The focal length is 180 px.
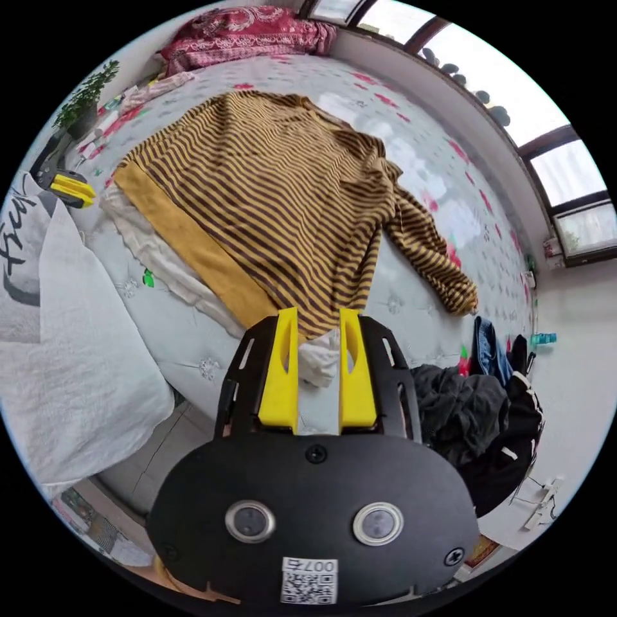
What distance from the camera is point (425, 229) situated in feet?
0.998

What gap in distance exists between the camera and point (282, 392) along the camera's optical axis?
68 mm

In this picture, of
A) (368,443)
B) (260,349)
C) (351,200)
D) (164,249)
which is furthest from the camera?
(351,200)

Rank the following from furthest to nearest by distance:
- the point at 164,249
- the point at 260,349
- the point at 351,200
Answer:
1. the point at 351,200
2. the point at 164,249
3. the point at 260,349

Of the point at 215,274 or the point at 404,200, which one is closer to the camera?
the point at 215,274

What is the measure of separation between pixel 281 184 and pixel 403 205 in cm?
24.1

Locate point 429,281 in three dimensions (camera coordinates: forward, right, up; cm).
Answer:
(31.6, 24.3, 6.6)

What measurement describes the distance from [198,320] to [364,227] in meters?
0.274

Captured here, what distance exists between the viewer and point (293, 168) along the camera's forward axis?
24.7 cm

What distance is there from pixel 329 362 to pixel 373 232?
210 millimetres

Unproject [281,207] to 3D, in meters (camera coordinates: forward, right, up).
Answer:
(0.228, -0.039, 0.150)

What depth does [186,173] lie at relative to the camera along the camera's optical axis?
196 millimetres

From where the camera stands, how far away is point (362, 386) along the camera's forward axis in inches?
2.68

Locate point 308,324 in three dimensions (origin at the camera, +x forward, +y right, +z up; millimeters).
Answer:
(233, -2, -13)

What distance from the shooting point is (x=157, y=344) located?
18.6cm

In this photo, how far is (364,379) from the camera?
0.071 meters

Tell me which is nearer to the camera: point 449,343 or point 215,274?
point 215,274

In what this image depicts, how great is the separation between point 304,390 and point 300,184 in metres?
0.313

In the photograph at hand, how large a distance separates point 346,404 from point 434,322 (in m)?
0.345

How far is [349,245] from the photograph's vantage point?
0.262 metres

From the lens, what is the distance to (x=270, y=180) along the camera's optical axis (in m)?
0.227

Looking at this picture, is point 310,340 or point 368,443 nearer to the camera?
point 368,443

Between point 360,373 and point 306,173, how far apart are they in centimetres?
32.1
